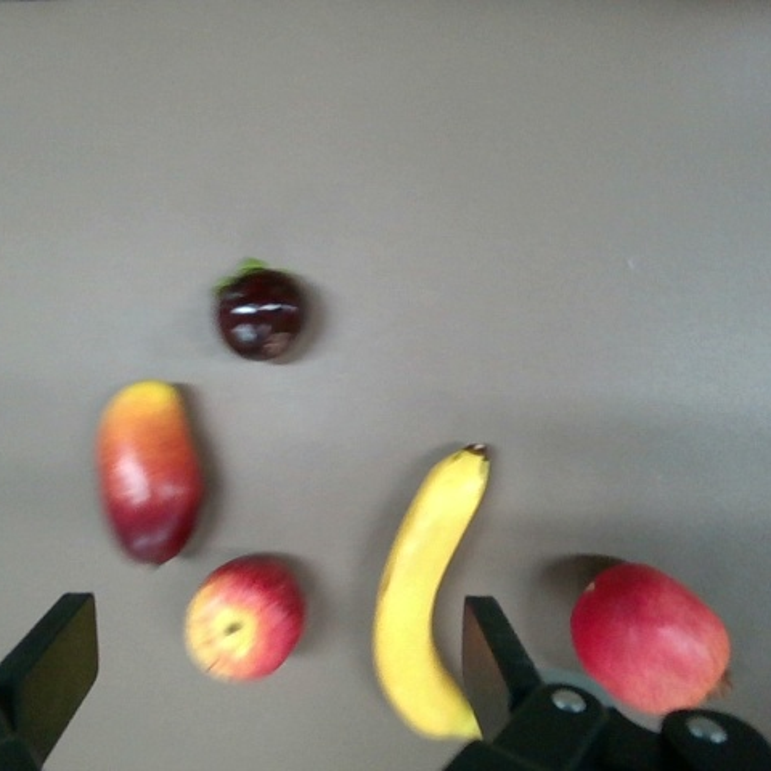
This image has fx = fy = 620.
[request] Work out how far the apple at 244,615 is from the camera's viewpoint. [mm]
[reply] 372 millimetres.
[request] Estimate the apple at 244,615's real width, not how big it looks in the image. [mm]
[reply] 73 millimetres.
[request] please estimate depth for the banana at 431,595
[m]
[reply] 0.379 metres.
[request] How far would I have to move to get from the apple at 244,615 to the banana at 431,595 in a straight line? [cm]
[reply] 11.4 centimetres.
